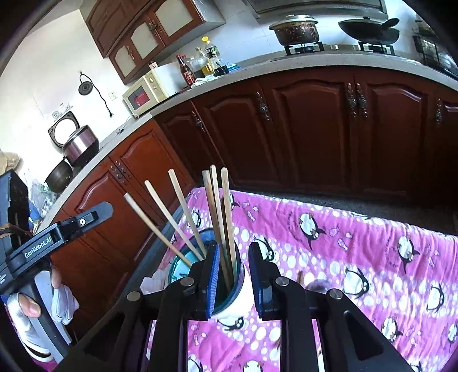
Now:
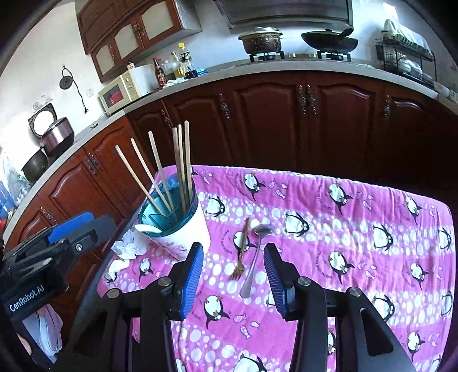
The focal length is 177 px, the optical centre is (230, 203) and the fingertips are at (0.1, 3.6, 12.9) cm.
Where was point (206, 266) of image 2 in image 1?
[249, 328]
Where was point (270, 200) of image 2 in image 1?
[329, 251]
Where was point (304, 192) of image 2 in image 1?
[371, 245]
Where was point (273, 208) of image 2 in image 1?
[332, 261]
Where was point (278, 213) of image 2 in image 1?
[338, 268]
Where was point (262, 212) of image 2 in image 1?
[319, 265]
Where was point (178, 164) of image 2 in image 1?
[216, 223]
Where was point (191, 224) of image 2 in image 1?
[235, 301]
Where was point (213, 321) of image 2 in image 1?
out of view
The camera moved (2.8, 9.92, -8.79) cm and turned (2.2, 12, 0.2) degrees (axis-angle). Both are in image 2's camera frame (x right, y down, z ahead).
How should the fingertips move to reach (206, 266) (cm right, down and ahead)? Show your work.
In image 1: (249, 328)
Lens distortion: too large to triangulate
Estimated depth ≈ 32.3 cm
Right of the camera ≈ -4.6 cm
Down from the camera ≈ 12.3 cm
Offset = (right, down, depth) - fingertips = (-4.6, 12.3, 32.3) - (0.1, 3.6, 12.9) = (-4.7, 8.7, 19.4) cm
Would the fingertips close on that exact spot? no
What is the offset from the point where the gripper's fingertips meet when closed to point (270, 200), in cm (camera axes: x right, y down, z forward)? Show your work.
In image 1: (329, 251)
Lens distortion: too large to triangulate
Estimated depth ≈ 37.7 cm
Right of the camera = (x - centre x) · depth / focal length = (270 - 230) · 37.7 / 177 = 8.5 cm
Down from the camera = (y - centre y) · depth / focal length = (200 - 203) · 37.7 / 177 = -0.6 cm
Offset = (right, down, depth) - fingertips = (8.5, -0.6, 37.7) - (0.1, 3.6, 12.9) = (8.4, -4.2, 24.8) cm
Would the fingertips close on that exact spot? no
